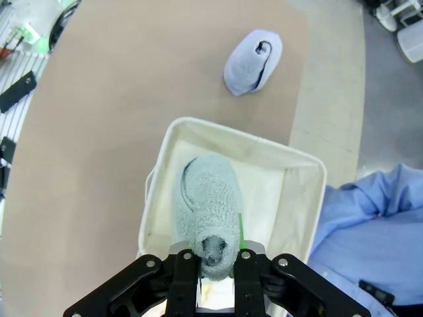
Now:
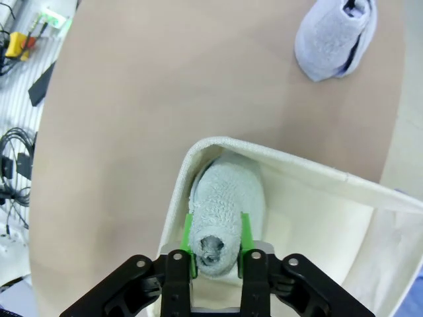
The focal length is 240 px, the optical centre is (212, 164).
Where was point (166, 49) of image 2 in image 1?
[136, 70]
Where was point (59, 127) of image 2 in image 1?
[43, 125]
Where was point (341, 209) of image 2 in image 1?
[260, 179]
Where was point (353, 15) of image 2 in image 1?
[260, 53]
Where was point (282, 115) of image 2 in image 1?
[215, 118]
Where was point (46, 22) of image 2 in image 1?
[22, 37]
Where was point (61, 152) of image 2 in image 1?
[44, 146]
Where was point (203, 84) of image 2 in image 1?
[161, 96]
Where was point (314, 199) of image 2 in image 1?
[240, 172]
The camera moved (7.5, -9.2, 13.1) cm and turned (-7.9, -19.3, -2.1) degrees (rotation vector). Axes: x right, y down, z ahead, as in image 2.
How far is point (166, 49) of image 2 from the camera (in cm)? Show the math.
In image 1: (136, 70)
Lens distortion: too large to triangulate
Depth ~ 33.1 cm
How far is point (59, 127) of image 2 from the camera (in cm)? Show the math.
In image 1: (43, 125)
Lens distortion: too large to triangulate
Depth ~ 37.0 cm
